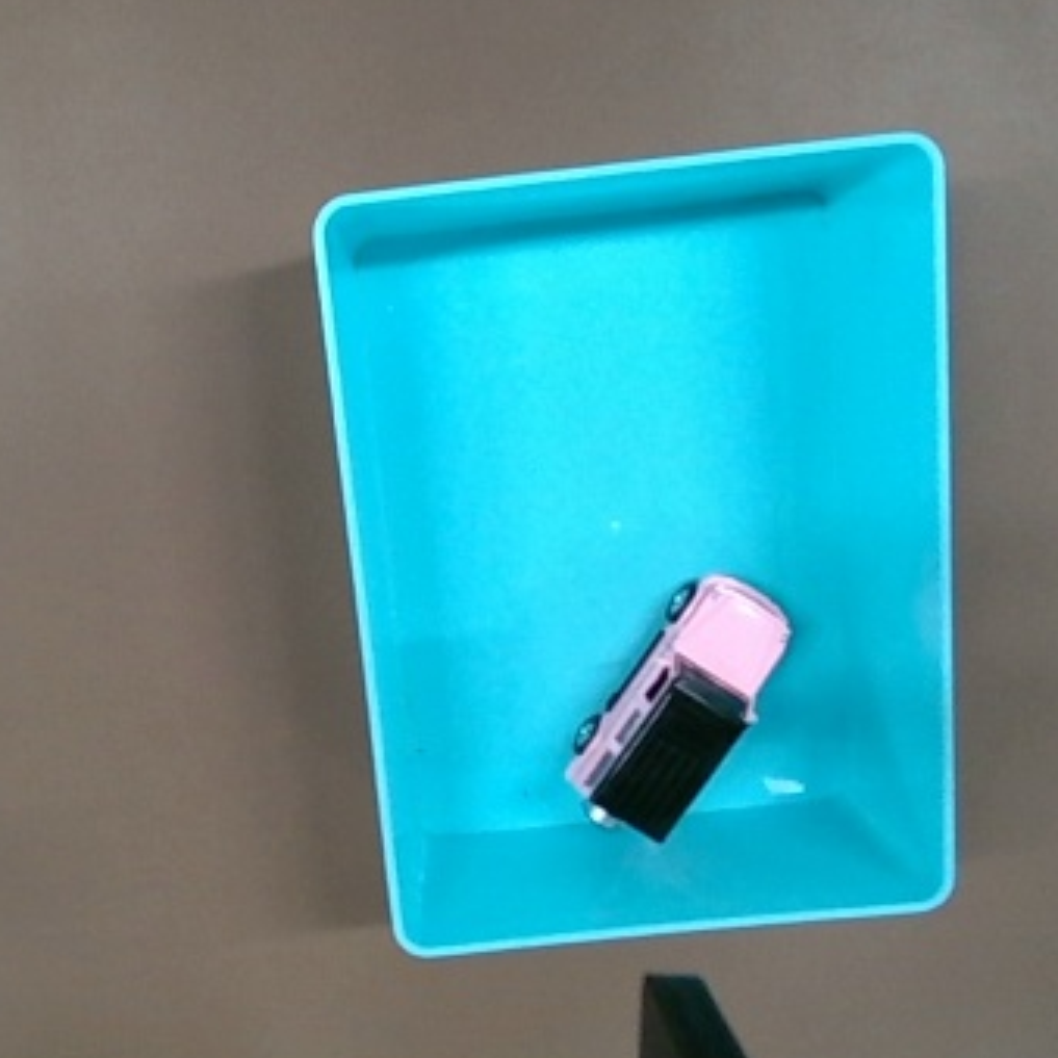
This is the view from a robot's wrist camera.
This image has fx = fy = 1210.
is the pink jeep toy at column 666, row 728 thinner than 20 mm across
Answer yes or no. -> no
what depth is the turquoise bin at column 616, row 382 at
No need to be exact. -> 0.56 m
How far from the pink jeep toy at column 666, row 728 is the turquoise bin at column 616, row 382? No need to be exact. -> 0.16 m
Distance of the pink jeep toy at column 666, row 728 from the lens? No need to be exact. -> 0.54 m
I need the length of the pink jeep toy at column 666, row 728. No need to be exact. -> 0.13 m
